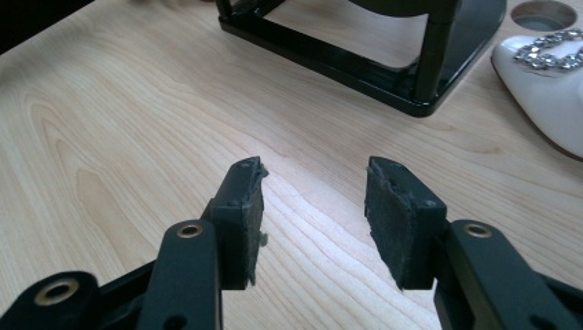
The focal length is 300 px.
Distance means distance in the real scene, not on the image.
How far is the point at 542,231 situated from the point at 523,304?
0.547 feet

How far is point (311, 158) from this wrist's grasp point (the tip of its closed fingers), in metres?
0.121

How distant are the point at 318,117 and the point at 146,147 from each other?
0.522ft

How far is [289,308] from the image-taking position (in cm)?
17.7

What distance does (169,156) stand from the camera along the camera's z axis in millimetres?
263

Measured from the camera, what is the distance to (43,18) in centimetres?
49.1

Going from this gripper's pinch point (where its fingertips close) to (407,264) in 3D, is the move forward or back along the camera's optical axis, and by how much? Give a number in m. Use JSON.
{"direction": "back", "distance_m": 0.036}

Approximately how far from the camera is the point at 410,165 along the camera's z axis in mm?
214

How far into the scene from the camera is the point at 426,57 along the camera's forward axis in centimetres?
19.7

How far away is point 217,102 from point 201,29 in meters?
0.138

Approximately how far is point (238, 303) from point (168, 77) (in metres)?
0.251

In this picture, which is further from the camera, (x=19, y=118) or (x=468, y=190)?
(x=19, y=118)

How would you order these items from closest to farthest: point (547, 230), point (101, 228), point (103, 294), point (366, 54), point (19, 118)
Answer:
point (103, 294) → point (547, 230) → point (101, 228) → point (366, 54) → point (19, 118)

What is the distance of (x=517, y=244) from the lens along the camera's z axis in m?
0.173

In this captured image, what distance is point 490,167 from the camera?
20.2 cm

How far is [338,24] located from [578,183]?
24.7 cm

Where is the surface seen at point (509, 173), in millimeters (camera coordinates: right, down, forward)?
(145, 6, 197)

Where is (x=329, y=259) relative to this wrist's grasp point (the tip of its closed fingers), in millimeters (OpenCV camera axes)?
(16, 53, 76)

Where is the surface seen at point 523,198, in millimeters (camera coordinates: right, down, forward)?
(146, 22, 187)

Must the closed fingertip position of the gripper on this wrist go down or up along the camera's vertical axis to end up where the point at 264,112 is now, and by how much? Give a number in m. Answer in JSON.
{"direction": "up", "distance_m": 0.054}

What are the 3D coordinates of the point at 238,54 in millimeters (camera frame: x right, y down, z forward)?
(-57, -120, 325)

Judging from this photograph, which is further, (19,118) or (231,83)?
(19,118)

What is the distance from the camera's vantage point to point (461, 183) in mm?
199

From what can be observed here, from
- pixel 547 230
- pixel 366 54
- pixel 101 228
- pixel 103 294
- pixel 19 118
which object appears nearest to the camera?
pixel 103 294

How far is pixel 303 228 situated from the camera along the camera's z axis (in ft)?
0.666

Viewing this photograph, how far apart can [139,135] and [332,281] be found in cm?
22.1

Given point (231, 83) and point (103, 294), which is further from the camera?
point (231, 83)
